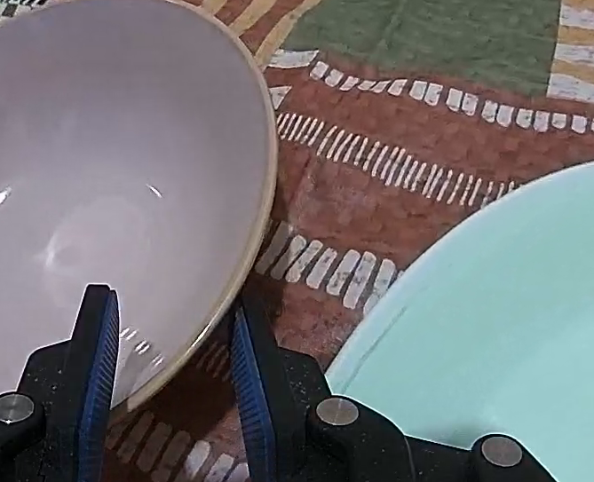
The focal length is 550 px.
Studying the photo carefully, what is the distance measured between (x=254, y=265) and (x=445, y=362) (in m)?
0.07

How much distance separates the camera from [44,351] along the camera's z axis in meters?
0.09

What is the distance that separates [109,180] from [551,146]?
151 mm

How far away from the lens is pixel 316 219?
170mm

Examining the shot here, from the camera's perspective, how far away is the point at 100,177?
18.5 cm

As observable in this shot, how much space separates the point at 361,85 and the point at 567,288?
0.349 ft

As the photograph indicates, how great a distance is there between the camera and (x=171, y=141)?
17.1 centimetres

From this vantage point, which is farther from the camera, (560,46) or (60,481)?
(560,46)

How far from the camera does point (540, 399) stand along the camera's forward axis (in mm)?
122

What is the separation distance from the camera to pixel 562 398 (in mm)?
121

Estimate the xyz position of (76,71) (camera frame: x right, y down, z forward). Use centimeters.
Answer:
(-7.8, -6.1, 17.9)

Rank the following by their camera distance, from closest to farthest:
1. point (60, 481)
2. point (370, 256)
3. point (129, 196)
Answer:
point (60, 481) < point (370, 256) < point (129, 196)

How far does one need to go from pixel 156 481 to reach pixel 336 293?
0.242ft

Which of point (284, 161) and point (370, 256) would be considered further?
point (284, 161)

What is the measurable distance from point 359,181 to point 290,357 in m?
0.09

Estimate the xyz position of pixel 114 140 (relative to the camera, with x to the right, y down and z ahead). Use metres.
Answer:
(-0.064, -0.035, 0.182)

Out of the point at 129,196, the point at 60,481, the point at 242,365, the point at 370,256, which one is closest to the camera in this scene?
the point at 60,481

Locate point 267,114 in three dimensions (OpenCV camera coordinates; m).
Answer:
(-0.007, -0.032, 0.135)

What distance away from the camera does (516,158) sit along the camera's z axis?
0.17 m

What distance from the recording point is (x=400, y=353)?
119mm

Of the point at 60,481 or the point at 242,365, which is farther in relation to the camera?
the point at 242,365

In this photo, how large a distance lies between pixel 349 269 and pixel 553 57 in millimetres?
115

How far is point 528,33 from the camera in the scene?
19.4 centimetres
